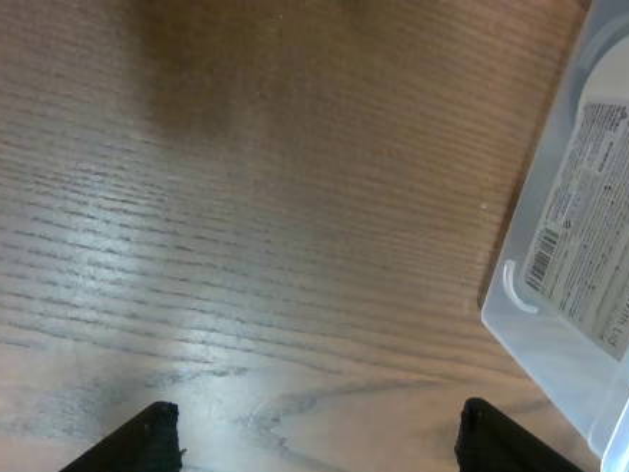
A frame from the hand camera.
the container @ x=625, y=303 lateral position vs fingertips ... right: 3.8 inches
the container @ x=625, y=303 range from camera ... 5.7 inches
